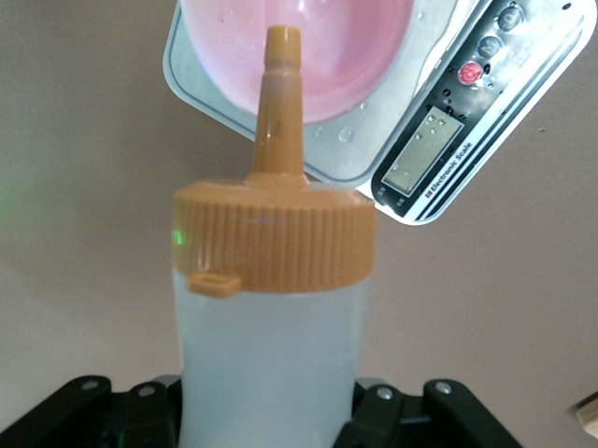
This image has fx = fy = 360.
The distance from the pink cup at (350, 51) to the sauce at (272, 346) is 14 centimeters.
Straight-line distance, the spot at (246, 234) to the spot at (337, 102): 10 centimeters.
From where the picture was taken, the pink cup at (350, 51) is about 16 centimeters away.
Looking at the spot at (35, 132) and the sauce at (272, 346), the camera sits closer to the sauce at (272, 346).
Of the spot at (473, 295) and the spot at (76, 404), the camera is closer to the spot at (76, 404).
